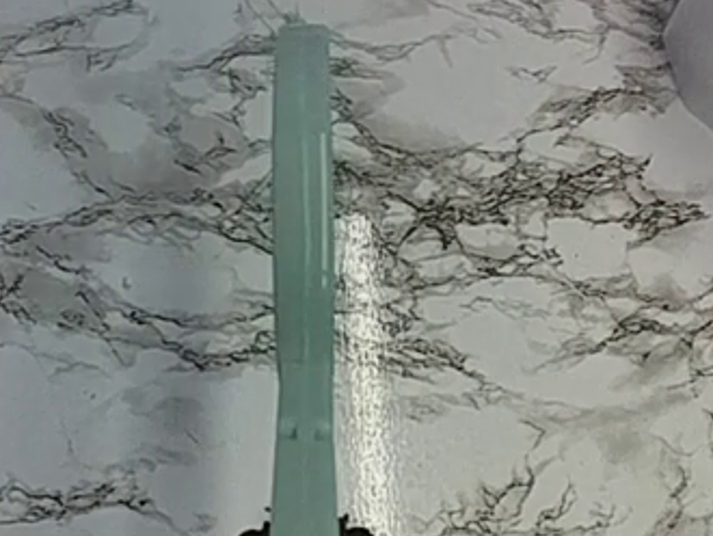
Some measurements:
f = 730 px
What is the distance between the camera and the point at (629, 329)?
42.9 cm.
Estimate how far from the lens the point at (554, 5) is.
49.7 cm.
I'd like the distance from the camera to the point at (191, 119).
42.9 cm.
Say the depth of the point at (504, 323).
42.0 cm.
The point at (340, 403) is how far from the camera?
39.3 cm.
Could you tell me how far apart the point at (597, 292) and the point at (629, 329) really are?
3.1 cm.
Tell me how far it is between the point at (407, 245) and the point at (554, 5).
22.3 cm.
